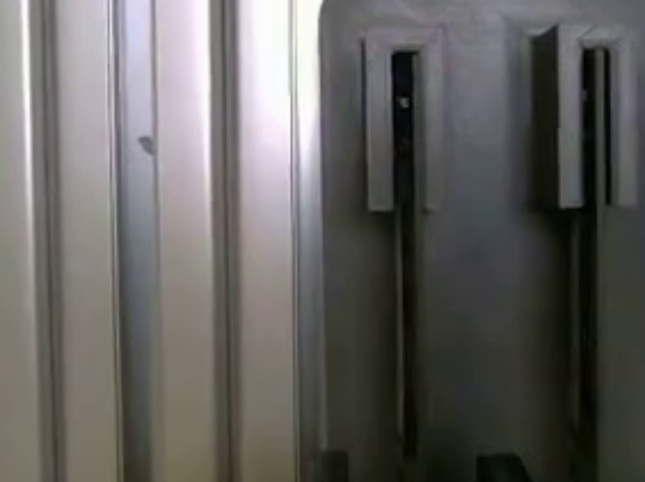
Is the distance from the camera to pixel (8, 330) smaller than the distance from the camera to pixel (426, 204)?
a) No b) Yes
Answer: a
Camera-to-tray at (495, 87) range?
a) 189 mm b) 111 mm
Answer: a
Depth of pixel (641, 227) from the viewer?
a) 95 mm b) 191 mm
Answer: b
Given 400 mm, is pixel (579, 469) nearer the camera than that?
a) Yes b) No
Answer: a
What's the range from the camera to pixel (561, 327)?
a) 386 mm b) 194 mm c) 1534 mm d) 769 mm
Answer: b
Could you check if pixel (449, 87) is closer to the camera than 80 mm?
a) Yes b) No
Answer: b
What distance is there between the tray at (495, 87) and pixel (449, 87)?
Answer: 10 mm
